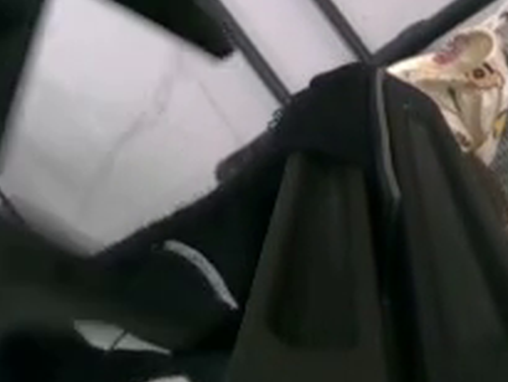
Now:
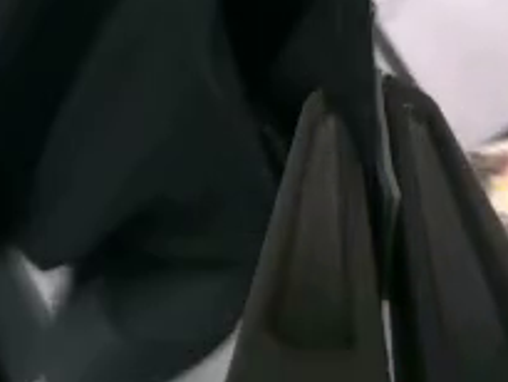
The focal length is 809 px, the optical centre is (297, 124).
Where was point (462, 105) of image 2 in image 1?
[366, 0]
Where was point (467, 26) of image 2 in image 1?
out of view
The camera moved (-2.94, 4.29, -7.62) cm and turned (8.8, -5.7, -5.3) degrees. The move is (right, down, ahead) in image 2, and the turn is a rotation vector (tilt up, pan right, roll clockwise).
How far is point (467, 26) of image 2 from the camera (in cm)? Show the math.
Match in image 1: out of view, so can't triangulate
Depth ≈ 132.4 cm
